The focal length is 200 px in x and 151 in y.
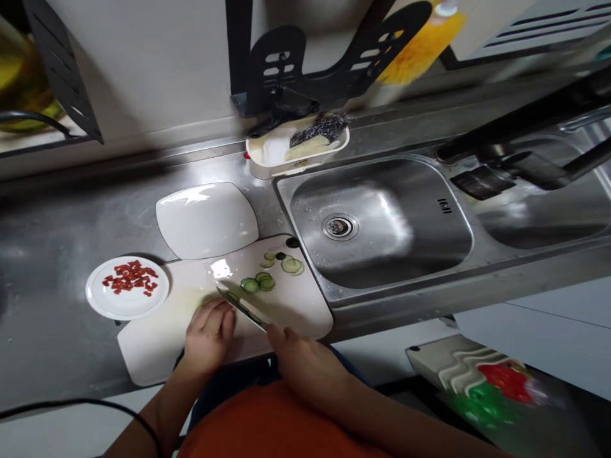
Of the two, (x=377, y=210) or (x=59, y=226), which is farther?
(x=377, y=210)

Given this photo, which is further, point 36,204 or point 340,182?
point 340,182

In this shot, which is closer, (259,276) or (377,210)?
(259,276)

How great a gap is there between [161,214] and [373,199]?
59.4 centimetres

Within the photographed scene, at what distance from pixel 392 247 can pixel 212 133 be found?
621 millimetres

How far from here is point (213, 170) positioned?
384mm

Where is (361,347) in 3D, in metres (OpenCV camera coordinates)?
(0.306, 0.946, 1.402)

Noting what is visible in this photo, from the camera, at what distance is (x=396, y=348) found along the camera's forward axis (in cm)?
149.4

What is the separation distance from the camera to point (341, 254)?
658mm

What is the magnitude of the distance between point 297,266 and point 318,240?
250 millimetres

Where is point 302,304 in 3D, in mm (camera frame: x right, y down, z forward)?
(-10, 188, 402)

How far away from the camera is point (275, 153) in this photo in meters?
0.36

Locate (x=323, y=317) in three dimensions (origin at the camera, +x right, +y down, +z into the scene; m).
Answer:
(0.028, 0.220, 0.412)

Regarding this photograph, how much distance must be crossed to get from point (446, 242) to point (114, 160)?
76.5 cm

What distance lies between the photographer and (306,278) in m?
0.41

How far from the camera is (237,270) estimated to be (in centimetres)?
36.8

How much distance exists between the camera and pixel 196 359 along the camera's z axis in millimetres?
260

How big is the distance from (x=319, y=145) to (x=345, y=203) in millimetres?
330

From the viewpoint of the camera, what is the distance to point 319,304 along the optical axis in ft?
1.35

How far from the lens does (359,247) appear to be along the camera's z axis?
681 mm

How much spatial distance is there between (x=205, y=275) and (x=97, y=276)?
196 mm
